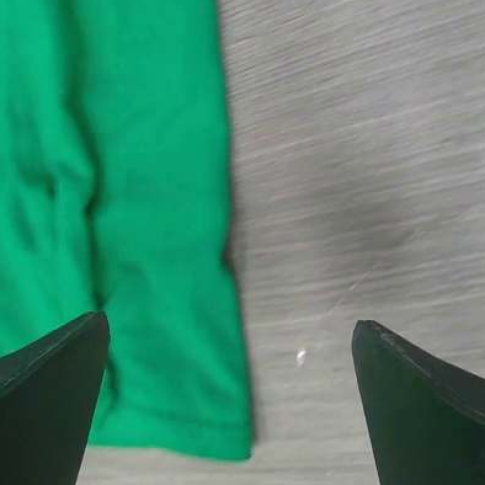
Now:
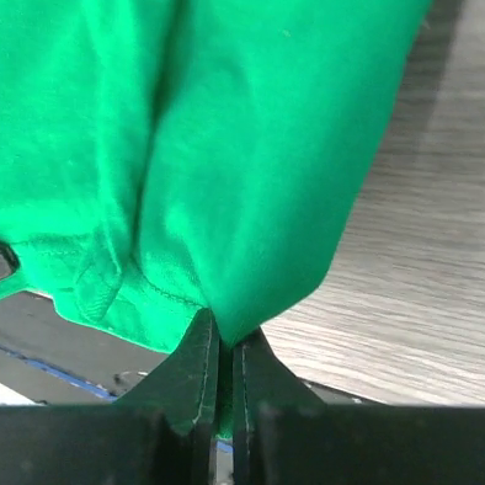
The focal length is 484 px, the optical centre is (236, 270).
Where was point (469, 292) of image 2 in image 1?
[279, 430]
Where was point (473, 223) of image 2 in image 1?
[268, 390]
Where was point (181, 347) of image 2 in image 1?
on the gripper
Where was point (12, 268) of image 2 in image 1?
out of view
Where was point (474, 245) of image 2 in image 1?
[273, 402]
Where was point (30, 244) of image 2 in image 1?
out of view
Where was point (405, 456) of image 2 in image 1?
on the gripper
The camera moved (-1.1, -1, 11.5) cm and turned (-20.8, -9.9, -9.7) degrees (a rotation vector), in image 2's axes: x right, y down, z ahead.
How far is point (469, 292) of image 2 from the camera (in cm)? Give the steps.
Match in image 1: (279, 430)
Lens distortion: small
Without the rotation = (279, 430) rotated by (20.8, 9.9, 9.7) degrees = (349, 263)
Disparity in x = 349 − 469 = -120 px
Pixels from centre = 349 − 236 = 113 px
Depth = (focal length × move right − pixels from centre × move ahead) / disparity = (484 × (-1.1) − 113 × 11.5) / (-120) = (-532.4 − 1299.5) / (-120) = -1831.9 / (-120) = 15.3 cm
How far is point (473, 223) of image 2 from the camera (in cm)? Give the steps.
Match in image 1: (268, 390)
Lens distortion: small
Without the rotation = (268, 390) rotated by (20.8, 9.9, 9.7) degrees = (347, 224)
Disparity in x = 347 − 473 = -126 px
Pixels from centre = 347 − 236 = 111 px
Depth = (focal length × move right − pixels from centre × move ahead) / disparity = (484 × (-1.1) − 111 × 11.5) / (-126) = (-532.4 − 1276.5) / (-126) = -1808.9 / (-126) = 14.4 cm
